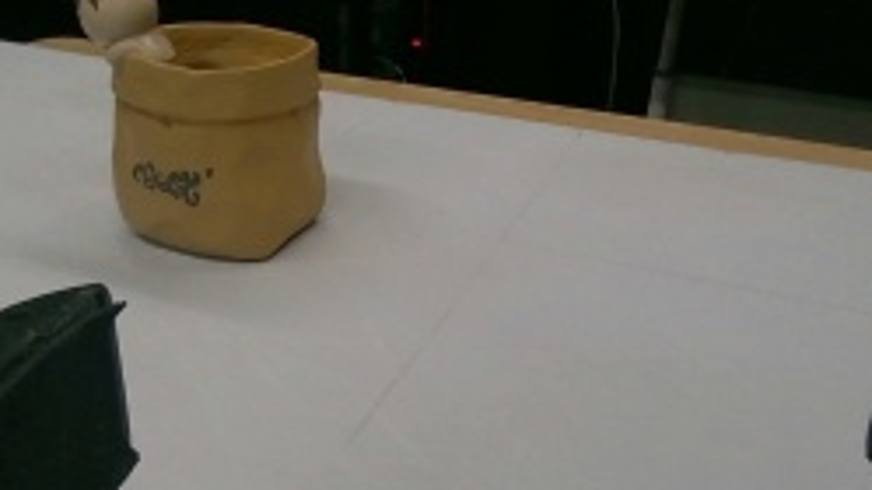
Q: Please work out how wide the small tan sack-shaped pot is.
Options: 3.0in | 4.7in
A: 3.0in
Q: Quick one: depth of the small tan sack-shaped pot?
Options: 5.6in | 11.1in | 2.9in | 1.5in
A: 11.1in
